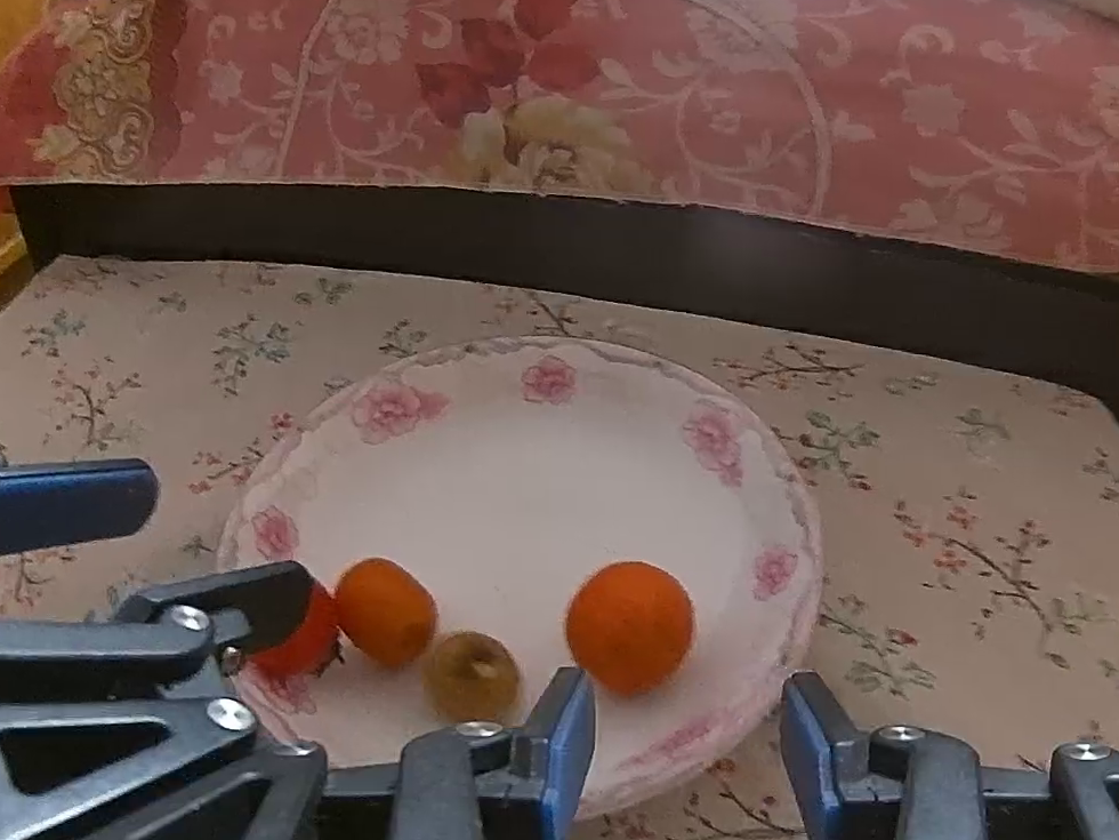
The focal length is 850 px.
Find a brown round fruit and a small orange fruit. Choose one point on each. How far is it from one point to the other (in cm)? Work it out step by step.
Brown round fruit: at (471, 677), depth ≈ 21.7 cm
Small orange fruit: at (629, 625), depth ≈ 22.4 cm
Difference across the image ≈ 4.4 cm
Depth difference = 22.4 − 21.7 = 0.7 cm
Straight-line distance = √(difference across the image² + depth difference²) = √(4.4² + 0.7²) = 4.5 cm
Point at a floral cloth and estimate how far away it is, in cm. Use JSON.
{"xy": [997, 568], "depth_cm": 28.5}
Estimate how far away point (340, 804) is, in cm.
8.3
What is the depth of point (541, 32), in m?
0.31
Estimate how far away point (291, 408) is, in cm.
32.3
